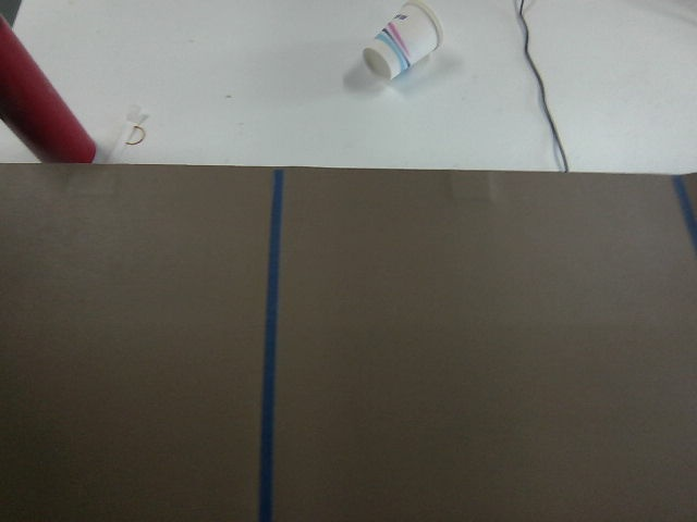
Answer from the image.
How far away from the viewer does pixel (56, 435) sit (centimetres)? around 40.0 cm
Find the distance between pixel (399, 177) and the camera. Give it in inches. around 19.7 in
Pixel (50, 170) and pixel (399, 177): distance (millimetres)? around 341 mm
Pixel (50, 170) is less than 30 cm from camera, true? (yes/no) no
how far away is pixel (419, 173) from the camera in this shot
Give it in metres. around 0.500 m
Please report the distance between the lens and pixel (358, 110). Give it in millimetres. around 634 mm
